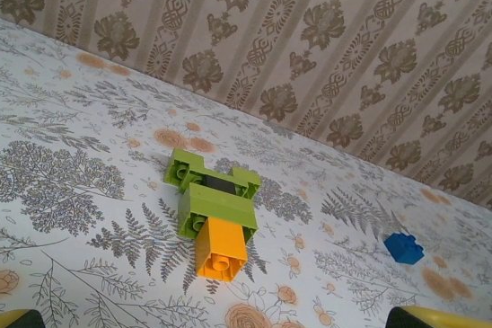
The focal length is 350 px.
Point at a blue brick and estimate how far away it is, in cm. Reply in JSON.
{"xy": [403, 247], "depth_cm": 41.7}
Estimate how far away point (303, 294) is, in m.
0.316
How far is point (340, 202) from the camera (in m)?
0.475
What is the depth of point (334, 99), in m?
0.599
